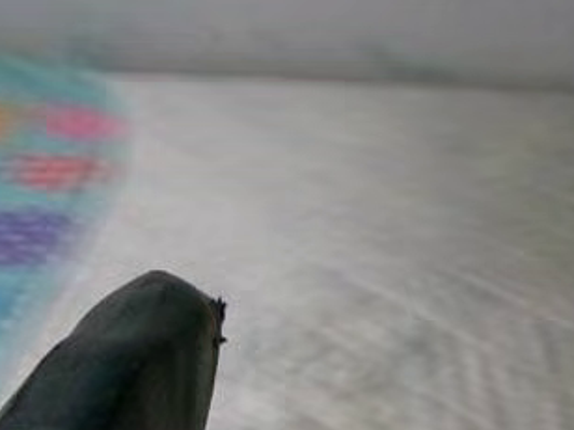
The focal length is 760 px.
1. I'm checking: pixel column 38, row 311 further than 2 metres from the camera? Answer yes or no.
No.
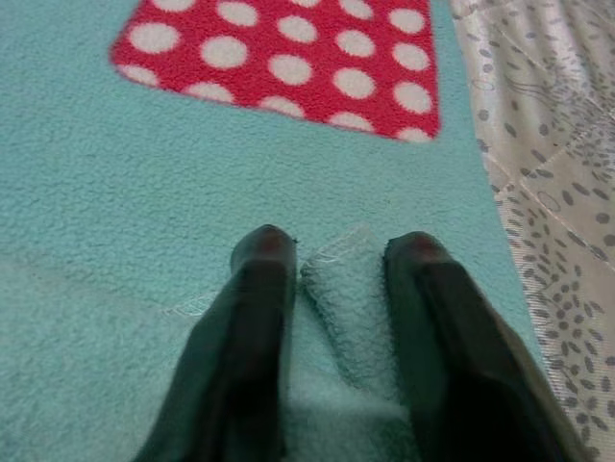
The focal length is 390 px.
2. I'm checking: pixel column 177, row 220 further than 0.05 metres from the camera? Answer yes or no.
Yes.
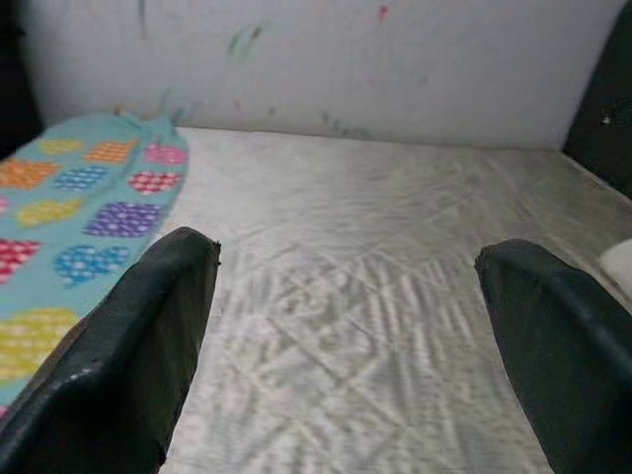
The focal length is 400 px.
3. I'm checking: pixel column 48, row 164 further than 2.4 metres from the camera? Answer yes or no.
No.
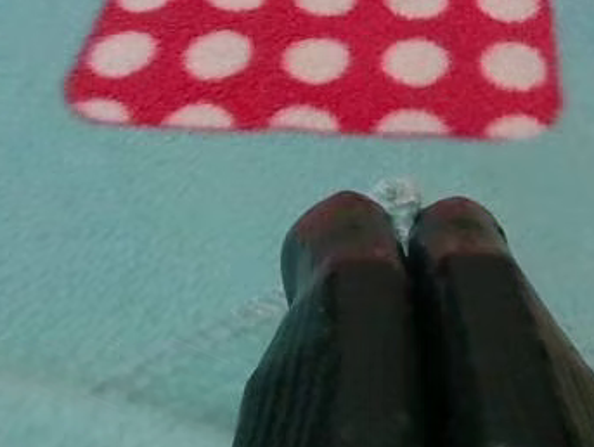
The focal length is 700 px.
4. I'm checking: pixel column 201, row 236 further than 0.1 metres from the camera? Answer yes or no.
Yes.
